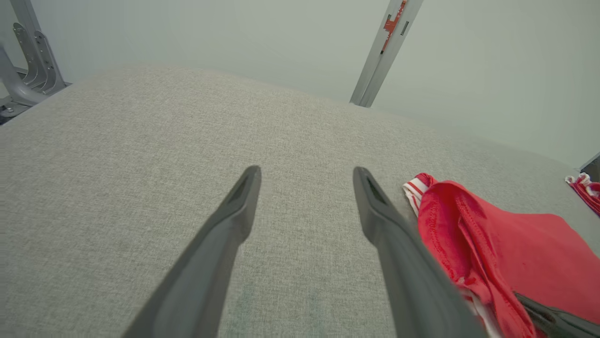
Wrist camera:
Question: Distance from camera: which is greater, the spot at <493, 298> or the garment at <506, 244>?
Answer: The garment at <506, 244>.

Question: Let me know the depth of the spot at <132, 218>.
Answer: Approximately 6.9 in.

Question: Estimate how far the spot at <144, 143> lies from the spot at <493, 298> in the physical scene.
Answer: Approximately 13.2 in.

Question: What's the camera depth reading for the spot at <342, 109>?
Answer: Approximately 15.9 in.

Question: Along the viewing direction, how far away is the spot at <406, 24>?
Answer: Approximately 23.5 in.

